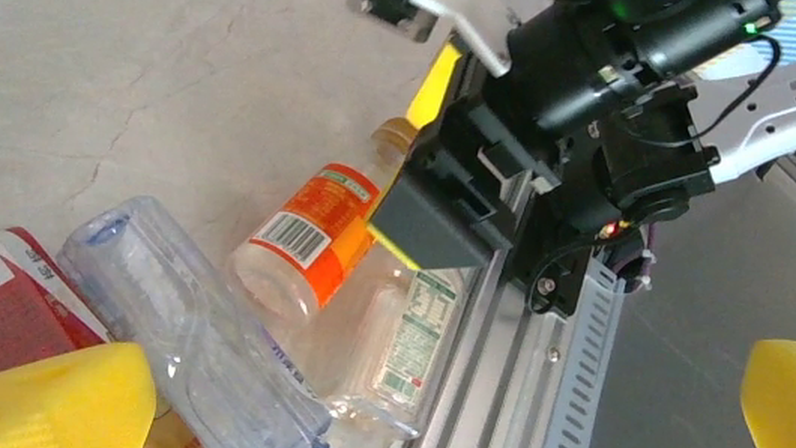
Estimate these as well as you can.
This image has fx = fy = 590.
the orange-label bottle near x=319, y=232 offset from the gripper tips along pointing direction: 0.204 meters
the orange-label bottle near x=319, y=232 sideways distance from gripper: Left: 0.068 meters
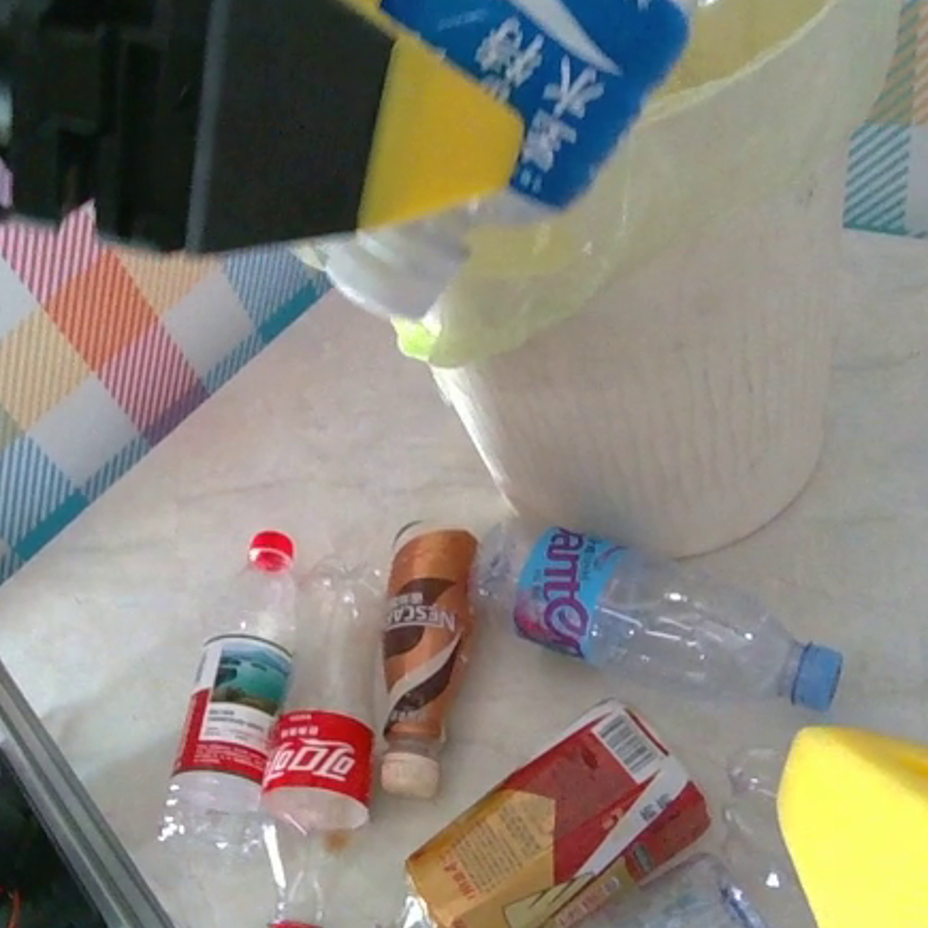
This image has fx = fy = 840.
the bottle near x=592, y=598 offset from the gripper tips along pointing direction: 0.306 meters
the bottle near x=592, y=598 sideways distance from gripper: Right: 0.129 meters
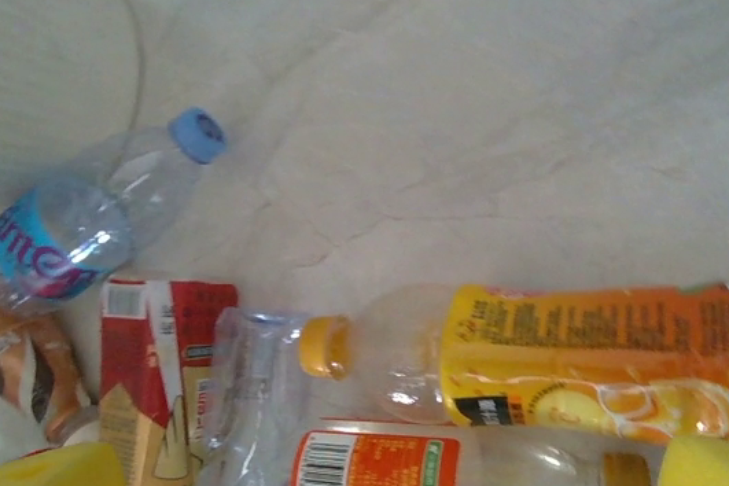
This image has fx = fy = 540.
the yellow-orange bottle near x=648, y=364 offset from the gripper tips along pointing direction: 0.083 meters
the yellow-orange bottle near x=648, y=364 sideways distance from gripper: Right: 0.090 meters
